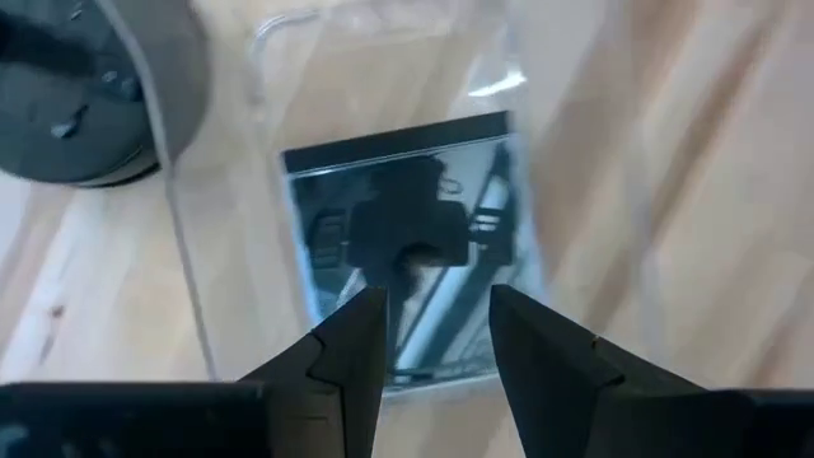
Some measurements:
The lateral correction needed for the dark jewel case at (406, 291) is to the left.
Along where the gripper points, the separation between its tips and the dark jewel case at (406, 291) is 10.8 cm.
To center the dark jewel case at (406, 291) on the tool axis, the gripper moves 1.3 cm to the left and 5.4 cm down.
